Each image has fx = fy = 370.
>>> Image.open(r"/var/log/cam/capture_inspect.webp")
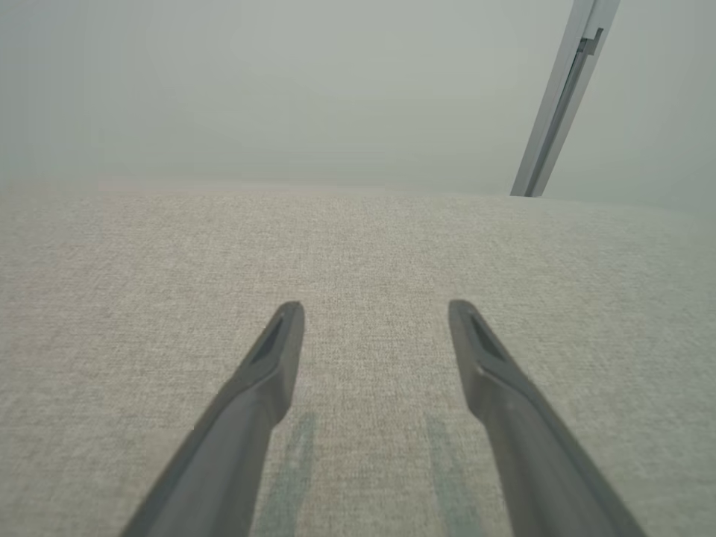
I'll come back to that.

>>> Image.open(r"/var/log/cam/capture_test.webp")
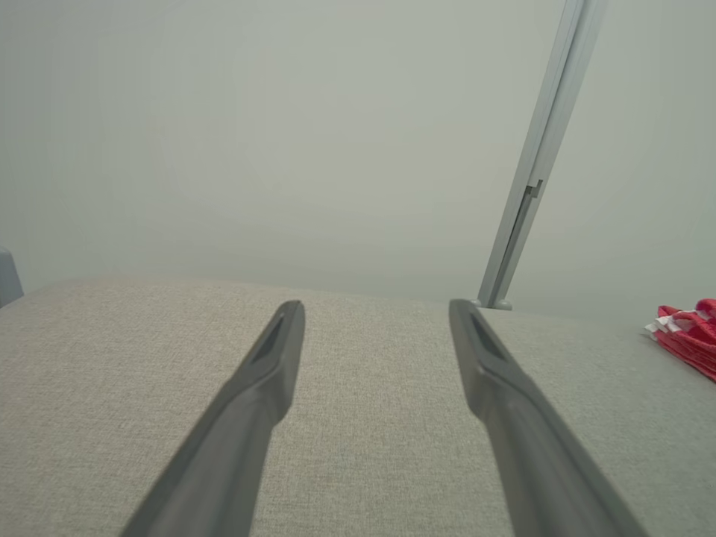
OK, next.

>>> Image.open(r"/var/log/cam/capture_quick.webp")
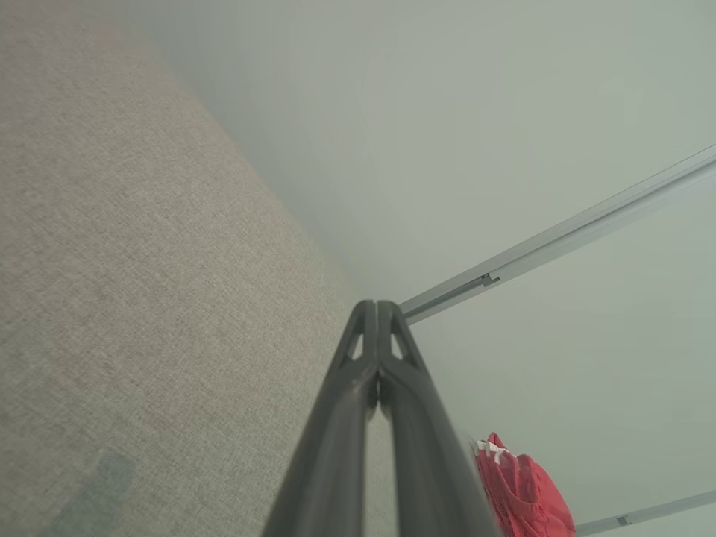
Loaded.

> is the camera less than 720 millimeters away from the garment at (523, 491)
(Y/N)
Y
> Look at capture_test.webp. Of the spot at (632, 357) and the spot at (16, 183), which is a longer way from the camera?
The spot at (16, 183)
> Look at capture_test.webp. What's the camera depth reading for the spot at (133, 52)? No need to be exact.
Roughly 598 millimeters
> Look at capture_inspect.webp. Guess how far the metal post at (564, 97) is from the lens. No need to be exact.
Roughly 557 millimeters
